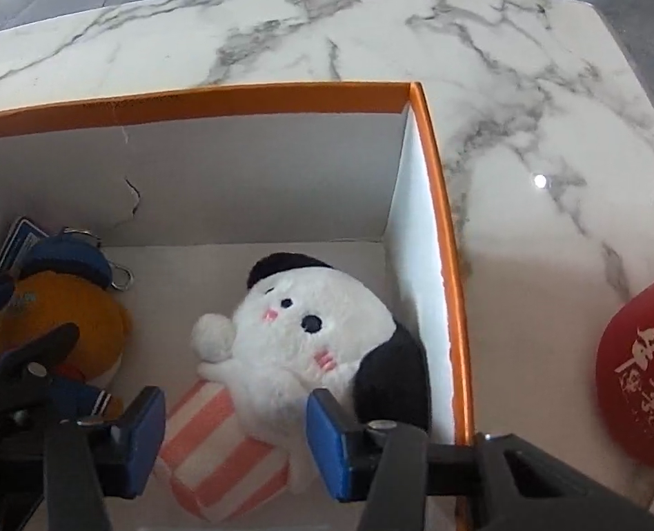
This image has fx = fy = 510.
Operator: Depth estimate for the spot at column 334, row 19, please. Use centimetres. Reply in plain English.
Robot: The distance from the camera to the spot at column 334, row 19 is 37.5cm.
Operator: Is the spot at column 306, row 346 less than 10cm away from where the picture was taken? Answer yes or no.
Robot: No.
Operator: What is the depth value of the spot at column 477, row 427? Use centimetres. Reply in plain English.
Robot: The spot at column 477, row 427 has a depth from the camera of 23.7cm.
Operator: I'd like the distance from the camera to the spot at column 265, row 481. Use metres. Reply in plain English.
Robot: The estimated depth of the spot at column 265, row 481 from the camera is 0.176m.
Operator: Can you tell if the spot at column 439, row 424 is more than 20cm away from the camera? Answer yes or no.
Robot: No.
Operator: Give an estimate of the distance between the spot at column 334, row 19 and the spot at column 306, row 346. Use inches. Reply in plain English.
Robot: The distance from the spot at column 334, row 19 to the spot at column 306, row 346 is 11.7in.
